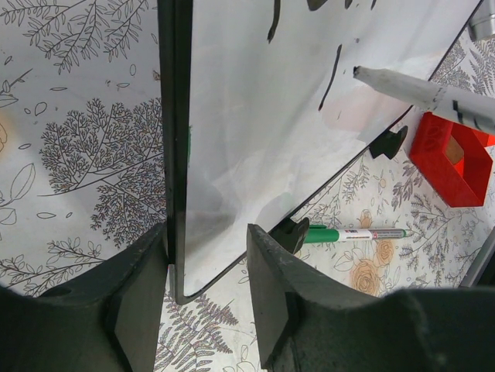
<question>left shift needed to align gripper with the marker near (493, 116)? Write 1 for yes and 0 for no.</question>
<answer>0</answer>
